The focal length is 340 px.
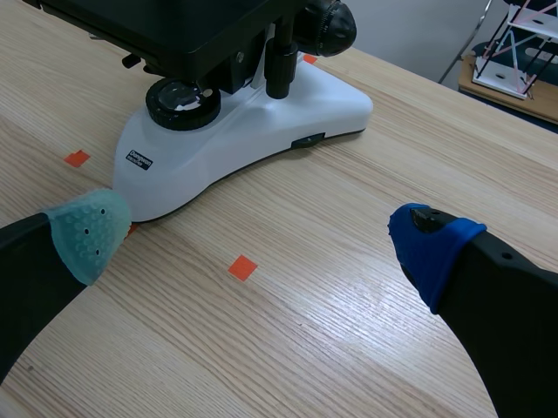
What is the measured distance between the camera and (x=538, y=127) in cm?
45.5

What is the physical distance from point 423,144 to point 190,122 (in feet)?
0.92

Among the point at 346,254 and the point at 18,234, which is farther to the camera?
the point at 346,254

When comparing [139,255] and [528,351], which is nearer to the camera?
[528,351]

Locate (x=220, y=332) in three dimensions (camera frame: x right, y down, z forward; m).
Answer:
(-0.052, 0.101, 0.274)

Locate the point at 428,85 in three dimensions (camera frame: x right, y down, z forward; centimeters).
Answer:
(20.6, -17.4, 48.4)

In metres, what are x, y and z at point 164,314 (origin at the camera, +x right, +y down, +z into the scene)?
(-0.098, 0.088, 0.277)

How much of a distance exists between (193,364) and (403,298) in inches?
7.34

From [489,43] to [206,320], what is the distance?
1.31m

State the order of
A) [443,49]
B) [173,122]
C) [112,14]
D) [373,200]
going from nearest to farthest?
[112,14], [173,122], [373,200], [443,49]

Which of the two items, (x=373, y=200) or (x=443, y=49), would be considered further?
(x=443, y=49)

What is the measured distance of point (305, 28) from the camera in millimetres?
281

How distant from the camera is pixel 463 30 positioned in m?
1.22

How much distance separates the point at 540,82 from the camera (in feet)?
3.68

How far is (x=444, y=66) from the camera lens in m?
1.32

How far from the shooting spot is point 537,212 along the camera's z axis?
37.5 cm

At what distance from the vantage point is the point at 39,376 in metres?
0.24

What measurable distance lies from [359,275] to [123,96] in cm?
34.4

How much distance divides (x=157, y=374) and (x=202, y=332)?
0.04 m

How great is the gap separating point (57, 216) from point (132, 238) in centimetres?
24.0

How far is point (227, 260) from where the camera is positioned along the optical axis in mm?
308

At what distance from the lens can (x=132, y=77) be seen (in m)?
0.43

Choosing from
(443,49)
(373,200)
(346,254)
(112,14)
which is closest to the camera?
(112,14)
